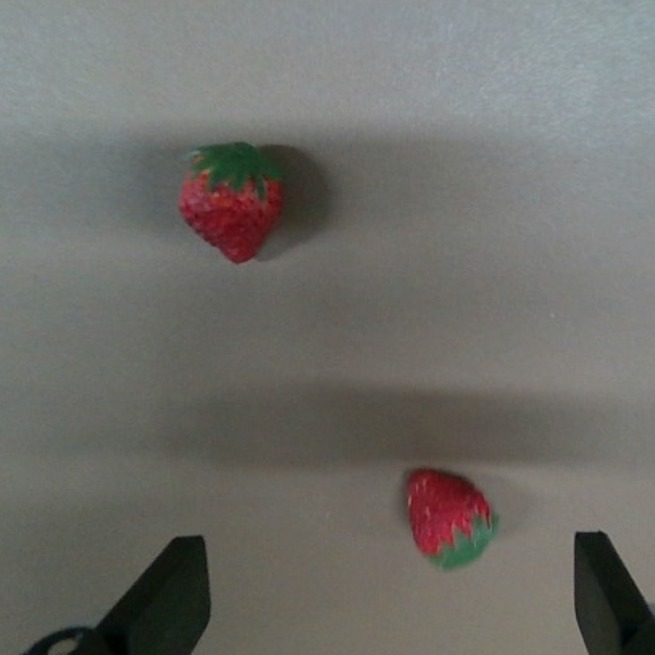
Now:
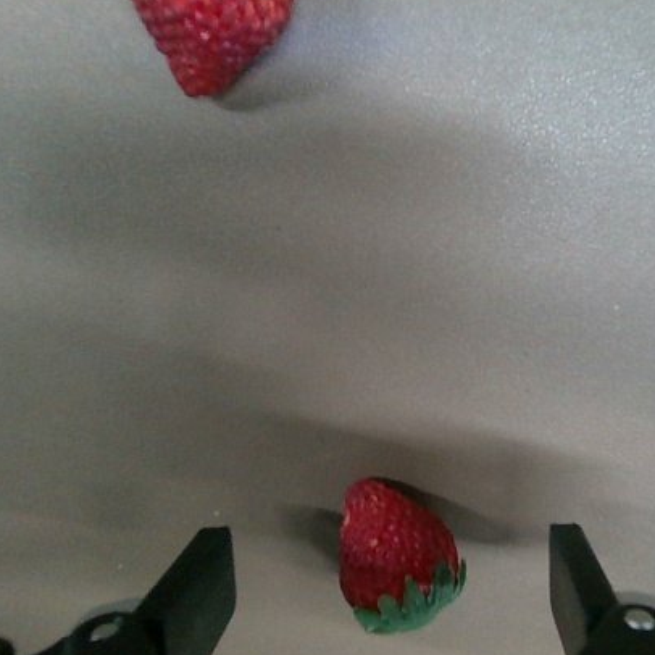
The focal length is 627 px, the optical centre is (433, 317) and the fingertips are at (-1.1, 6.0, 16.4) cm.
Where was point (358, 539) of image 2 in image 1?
[419, 510]
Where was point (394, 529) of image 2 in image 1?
[441, 503]
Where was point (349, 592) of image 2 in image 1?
[418, 543]
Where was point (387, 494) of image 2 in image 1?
[434, 480]
